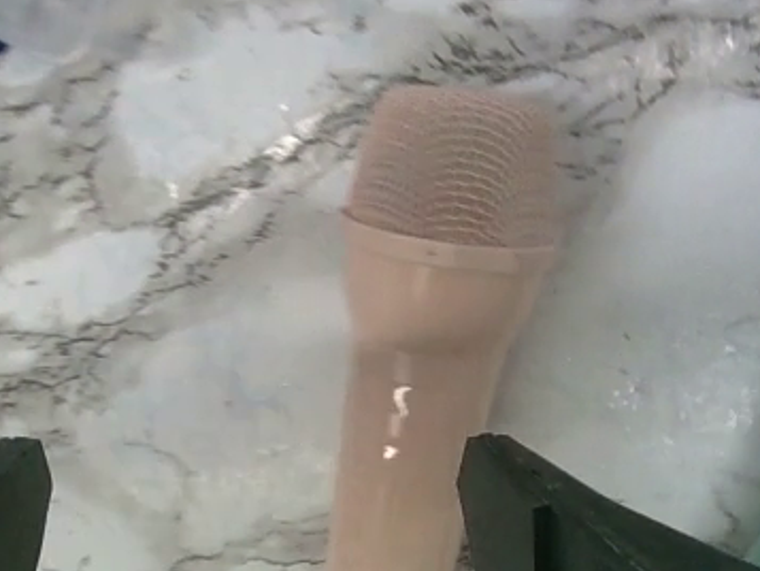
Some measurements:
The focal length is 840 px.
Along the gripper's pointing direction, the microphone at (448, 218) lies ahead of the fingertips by 5 cm.
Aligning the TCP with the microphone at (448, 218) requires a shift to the right.
